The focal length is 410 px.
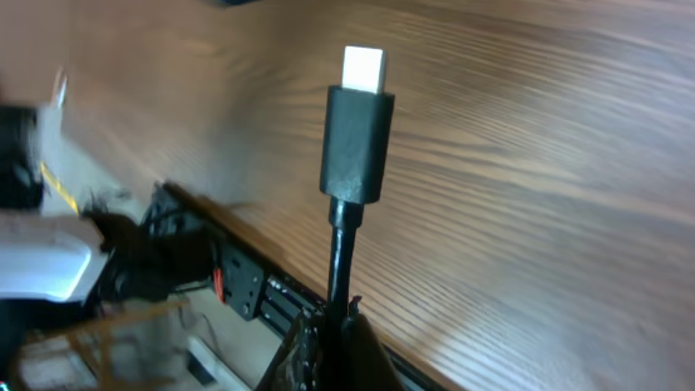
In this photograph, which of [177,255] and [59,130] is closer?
[177,255]

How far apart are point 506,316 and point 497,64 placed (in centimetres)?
19.2

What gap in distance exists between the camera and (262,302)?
0.45 m

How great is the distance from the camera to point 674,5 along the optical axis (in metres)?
0.24

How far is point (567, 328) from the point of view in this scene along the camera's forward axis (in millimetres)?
290

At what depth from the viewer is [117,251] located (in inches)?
14.23

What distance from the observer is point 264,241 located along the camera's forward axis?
468mm

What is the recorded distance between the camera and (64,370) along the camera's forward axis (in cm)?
240.8

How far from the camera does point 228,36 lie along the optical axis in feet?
1.59

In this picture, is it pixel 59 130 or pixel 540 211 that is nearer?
pixel 540 211

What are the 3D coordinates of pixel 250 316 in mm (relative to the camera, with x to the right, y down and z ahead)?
(-107, 133, 451)

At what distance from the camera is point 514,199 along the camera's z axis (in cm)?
30.4

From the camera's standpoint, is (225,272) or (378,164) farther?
(225,272)

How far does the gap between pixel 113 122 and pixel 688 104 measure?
73.9 cm

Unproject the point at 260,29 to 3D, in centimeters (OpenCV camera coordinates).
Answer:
(-9.8, -18.7, 45.1)

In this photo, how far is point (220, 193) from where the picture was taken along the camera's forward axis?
1.674 ft

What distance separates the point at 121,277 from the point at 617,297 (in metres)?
0.40

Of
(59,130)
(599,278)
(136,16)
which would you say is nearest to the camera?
(599,278)

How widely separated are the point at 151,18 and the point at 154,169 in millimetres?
224

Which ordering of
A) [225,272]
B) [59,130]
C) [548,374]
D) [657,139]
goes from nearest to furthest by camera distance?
[657,139] < [548,374] < [225,272] < [59,130]

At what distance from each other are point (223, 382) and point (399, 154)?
2.03 m

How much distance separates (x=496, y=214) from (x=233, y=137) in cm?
31.8

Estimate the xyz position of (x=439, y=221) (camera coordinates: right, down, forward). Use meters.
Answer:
(0.077, 0.021, 0.341)
